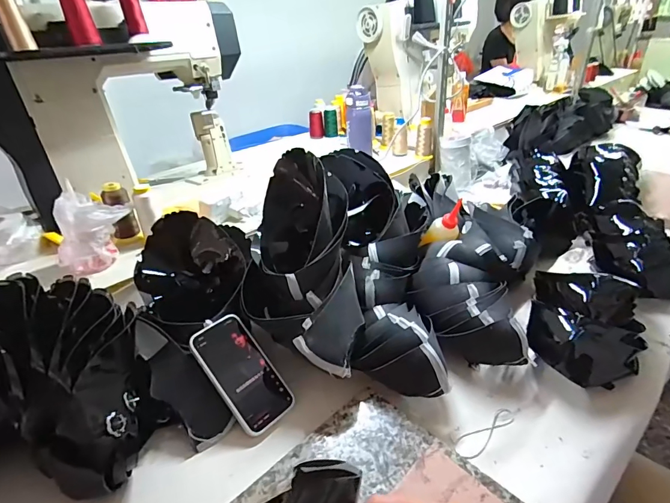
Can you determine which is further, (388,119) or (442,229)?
(388,119)

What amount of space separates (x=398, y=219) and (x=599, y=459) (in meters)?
0.479

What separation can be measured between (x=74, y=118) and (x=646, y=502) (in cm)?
150.2

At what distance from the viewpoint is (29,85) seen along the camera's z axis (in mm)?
821

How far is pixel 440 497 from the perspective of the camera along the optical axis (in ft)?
1.503

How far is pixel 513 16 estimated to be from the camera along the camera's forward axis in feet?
6.792

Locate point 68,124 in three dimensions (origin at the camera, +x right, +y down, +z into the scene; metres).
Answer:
(-0.548, -0.263, 0.876)

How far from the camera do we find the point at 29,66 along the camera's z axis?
31.85 inches

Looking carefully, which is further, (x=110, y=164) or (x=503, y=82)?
(x=503, y=82)

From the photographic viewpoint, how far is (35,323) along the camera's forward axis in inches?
20.80

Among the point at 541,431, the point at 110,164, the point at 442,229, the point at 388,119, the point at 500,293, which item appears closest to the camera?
the point at 541,431

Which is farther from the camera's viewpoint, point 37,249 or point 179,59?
point 179,59

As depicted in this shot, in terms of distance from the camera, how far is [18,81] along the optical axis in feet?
2.649

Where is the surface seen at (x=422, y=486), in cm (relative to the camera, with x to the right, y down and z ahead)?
(10.3, 27.3, 46.7)

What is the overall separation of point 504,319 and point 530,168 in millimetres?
709

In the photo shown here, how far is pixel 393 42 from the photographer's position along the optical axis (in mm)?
1434

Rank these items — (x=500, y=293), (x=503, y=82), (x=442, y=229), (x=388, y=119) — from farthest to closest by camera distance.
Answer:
(x=503, y=82)
(x=388, y=119)
(x=442, y=229)
(x=500, y=293)

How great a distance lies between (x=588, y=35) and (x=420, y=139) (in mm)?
1195

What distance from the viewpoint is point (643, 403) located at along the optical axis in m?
0.558

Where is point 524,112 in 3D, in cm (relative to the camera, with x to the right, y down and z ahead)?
(75.2, -54.7, 155.8)

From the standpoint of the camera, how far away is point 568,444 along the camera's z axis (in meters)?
0.522

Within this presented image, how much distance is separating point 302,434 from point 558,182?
87.1 cm

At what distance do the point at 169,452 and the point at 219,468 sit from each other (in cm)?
7.4
